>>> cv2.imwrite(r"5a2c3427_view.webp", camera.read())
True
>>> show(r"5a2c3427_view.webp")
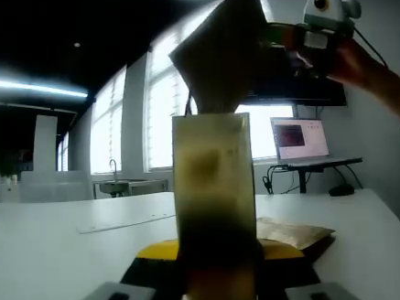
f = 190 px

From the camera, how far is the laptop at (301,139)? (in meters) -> ~0.995 m
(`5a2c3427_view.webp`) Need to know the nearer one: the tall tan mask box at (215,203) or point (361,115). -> The tall tan mask box at (215,203)
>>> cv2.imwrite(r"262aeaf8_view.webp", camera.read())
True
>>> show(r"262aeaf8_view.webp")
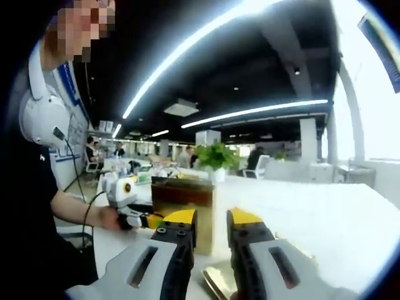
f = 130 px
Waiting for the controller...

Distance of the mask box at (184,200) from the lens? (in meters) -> ~0.224 m
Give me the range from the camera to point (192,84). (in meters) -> ~3.056 m
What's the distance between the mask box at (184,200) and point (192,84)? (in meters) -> ~3.357 m
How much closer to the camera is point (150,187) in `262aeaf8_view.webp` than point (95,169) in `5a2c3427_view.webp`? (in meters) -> 3.381 m
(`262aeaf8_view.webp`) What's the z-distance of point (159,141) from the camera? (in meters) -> ~5.232 m
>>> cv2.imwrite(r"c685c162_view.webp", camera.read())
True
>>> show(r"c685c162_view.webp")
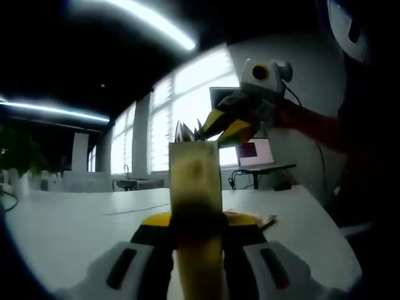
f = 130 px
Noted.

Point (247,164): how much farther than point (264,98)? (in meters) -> ~0.830 m
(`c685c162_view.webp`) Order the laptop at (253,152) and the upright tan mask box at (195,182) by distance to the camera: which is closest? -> The upright tan mask box
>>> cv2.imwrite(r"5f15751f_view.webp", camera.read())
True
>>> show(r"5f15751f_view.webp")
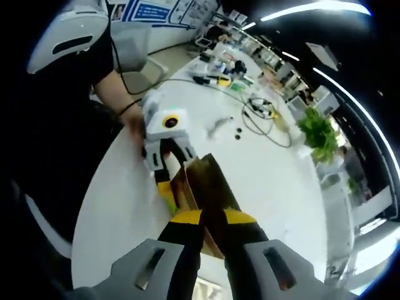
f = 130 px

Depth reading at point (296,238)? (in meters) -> ~0.363 m
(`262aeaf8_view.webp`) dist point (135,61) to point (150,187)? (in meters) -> ~2.709 m
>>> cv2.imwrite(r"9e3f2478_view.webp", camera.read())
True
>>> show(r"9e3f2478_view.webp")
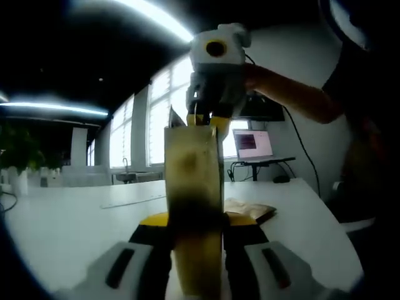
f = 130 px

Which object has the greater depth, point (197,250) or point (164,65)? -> Point (164,65)
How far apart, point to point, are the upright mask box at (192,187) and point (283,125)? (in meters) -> ~1.369 m
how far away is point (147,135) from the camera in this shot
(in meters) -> ~2.664 m
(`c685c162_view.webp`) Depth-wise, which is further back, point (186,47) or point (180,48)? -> Point (180,48)
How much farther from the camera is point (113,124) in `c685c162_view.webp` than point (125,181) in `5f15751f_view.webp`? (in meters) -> 4.026 m
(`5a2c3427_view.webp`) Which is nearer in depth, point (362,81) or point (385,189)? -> Point (362,81)
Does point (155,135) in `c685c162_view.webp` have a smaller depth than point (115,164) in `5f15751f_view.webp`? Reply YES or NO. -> NO
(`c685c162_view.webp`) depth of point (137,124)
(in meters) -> ~3.054 m
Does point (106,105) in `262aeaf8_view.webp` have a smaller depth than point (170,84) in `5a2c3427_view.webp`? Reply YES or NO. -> NO
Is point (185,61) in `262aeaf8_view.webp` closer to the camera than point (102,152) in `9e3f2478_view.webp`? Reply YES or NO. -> YES
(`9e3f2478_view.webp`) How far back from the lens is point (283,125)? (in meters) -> ~1.131 m
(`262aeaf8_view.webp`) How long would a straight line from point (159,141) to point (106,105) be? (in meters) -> ~2.690 m
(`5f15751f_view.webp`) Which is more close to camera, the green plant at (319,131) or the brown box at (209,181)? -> The brown box
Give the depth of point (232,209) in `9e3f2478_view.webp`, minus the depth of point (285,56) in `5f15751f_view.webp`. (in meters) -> -3.490 m
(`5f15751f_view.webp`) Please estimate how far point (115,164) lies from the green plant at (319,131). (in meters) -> ~0.896 m
